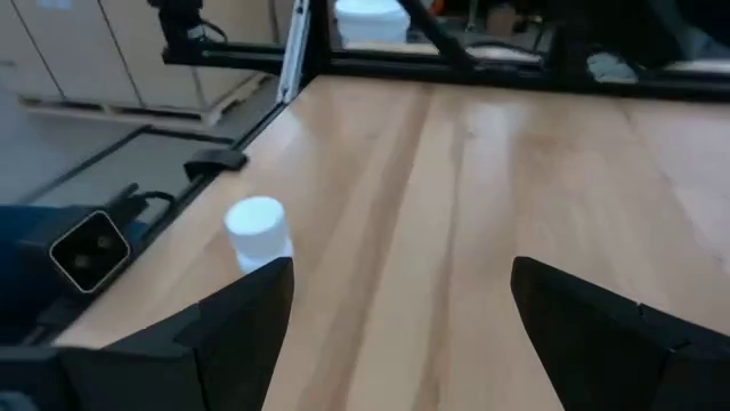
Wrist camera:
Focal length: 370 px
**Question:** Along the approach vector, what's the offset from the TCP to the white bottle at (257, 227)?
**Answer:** About 9.0 centimeters, forward only.

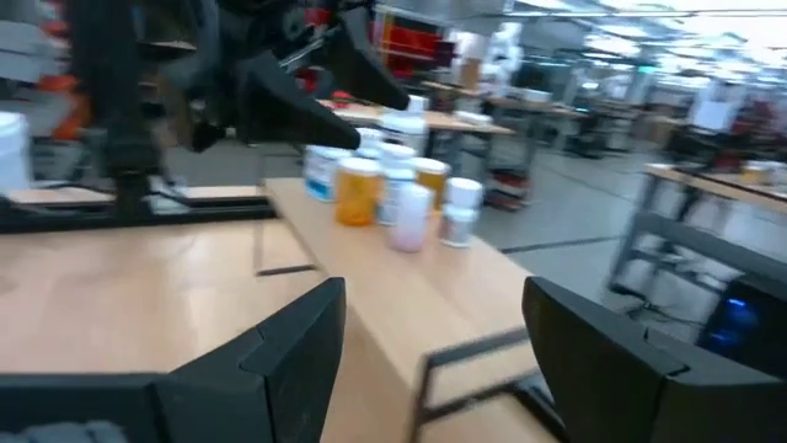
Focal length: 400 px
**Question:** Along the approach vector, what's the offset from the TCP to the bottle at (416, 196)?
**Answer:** About 26.9 centimeters, forward only.

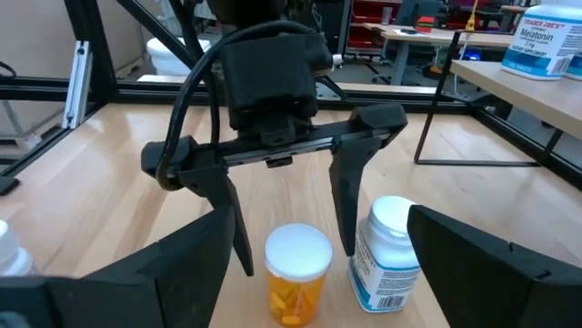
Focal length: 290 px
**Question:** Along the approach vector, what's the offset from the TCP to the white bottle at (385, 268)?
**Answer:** About 6.6 centimeters, forward only.

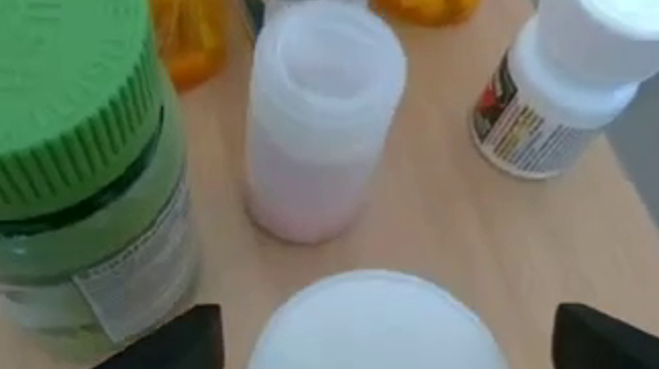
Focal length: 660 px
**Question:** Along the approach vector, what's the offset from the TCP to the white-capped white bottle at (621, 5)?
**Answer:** About 6.9 centimeters, forward only.

